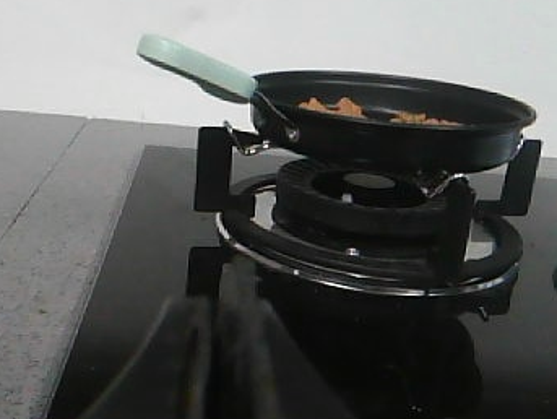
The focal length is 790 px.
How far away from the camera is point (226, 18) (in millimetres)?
706

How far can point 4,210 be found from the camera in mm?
482

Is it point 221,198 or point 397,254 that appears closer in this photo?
point 397,254

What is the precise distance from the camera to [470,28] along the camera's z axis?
0.73m

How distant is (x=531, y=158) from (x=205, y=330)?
42.8 cm

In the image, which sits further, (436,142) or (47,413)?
(436,142)

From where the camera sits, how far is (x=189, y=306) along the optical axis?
0.419 feet

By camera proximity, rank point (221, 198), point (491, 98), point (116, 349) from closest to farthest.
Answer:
point (116, 349) → point (221, 198) → point (491, 98)

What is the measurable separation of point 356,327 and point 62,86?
1.471 feet

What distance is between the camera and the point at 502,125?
1.322 feet

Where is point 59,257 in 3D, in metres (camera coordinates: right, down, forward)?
(-0.118, 0.026, 0.423)

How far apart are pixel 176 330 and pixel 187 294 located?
0.27m

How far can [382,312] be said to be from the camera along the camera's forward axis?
39.0 centimetres

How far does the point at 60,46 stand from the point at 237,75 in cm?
37.6

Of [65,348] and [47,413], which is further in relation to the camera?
[65,348]

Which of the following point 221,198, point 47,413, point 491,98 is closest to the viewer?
point 47,413

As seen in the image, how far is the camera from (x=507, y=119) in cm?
46.3

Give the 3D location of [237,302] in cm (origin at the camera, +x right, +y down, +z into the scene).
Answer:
(-0.6, 1.4, 12.1)

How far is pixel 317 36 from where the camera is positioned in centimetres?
71.8

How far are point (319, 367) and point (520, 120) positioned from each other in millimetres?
179

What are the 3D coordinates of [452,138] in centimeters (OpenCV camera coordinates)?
(8.3, -3.4, 38.9)

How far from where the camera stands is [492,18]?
72.4 cm

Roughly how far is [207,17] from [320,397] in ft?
2.12
